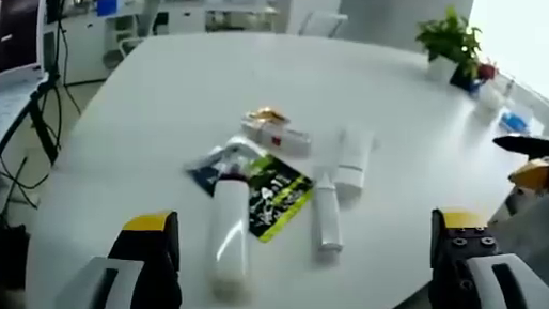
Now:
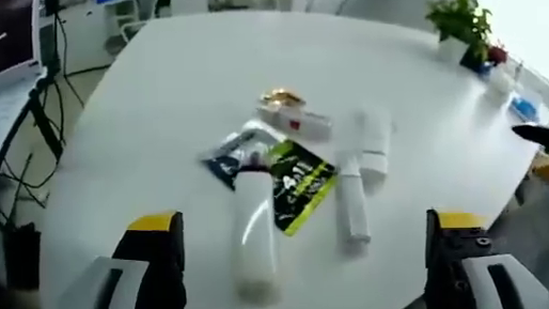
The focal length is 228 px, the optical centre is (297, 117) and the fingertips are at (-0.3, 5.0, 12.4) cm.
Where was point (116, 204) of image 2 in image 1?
[108, 208]
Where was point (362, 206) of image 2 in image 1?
[336, 218]
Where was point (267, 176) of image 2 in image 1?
[244, 187]
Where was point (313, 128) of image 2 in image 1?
[293, 145]
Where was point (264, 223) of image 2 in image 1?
[238, 230]
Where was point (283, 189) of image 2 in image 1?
[261, 200]
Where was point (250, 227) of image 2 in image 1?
[225, 232]
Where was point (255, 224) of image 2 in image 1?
[229, 229]
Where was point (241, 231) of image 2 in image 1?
[216, 236]
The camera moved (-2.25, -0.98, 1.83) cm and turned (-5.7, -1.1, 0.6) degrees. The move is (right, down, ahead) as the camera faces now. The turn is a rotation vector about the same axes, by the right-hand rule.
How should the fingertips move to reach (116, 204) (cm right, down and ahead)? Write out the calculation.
In image 1: (108, 208)
Lens distortion: too large to triangulate
Depth: about 19.8 cm
Right of the camera: about -22.4 cm
Down from the camera: about 10.8 cm
From the fingertips = (right, down, depth) - fingertips = (-22.4, 10.8, 19.8) - (-0.3, 5.0, 12.4) = (-22.1, 5.8, 7.4) cm
Between the fingers? no
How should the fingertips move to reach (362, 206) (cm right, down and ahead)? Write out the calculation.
In image 1: (336, 218)
Lens distortion: too large to triangulate
Depth: about 22.8 cm
Right of the camera: about 7.1 cm
Down from the camera: about 9.8 cm
From the fingertips = (right, down, depth) - fingertips = (7.1, 9.8, 22.8) - (-0.3, 5.0, 12.4) = (7.4, 4.8, 10.4) cm
Between the fingers? no
